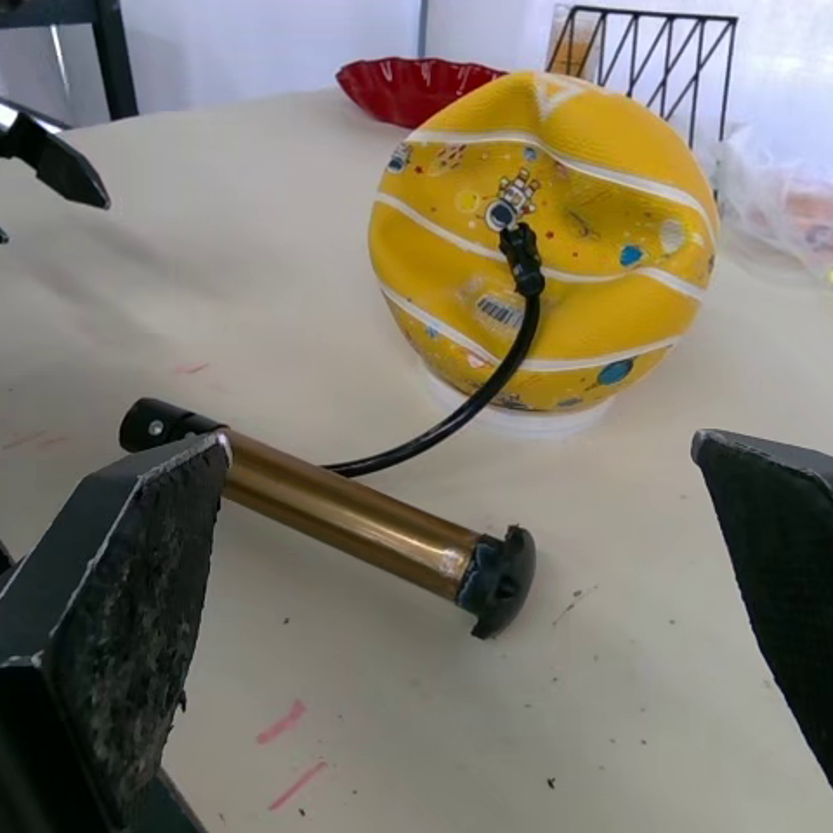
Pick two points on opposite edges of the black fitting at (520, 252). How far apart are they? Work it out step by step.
True span ≈ 3.6 cm
Edge pixels: (514, 226), (530, 295)
Span in the image = sqrt((530 - 514)^2 + (295 - 226)^2) = 71 px
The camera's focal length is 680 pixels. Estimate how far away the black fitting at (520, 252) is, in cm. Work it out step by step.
Depth = focal length * true span / span in the image = 680 * 3.6 / 71 = 34.5 cm
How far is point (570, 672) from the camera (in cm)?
26.0
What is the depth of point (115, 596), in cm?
6.7
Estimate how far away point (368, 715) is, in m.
0.245
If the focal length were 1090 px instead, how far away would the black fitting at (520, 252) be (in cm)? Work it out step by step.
Depth = focal length * true span / span in the image = 1090 * 3.6 / 71 = 55.3 cm
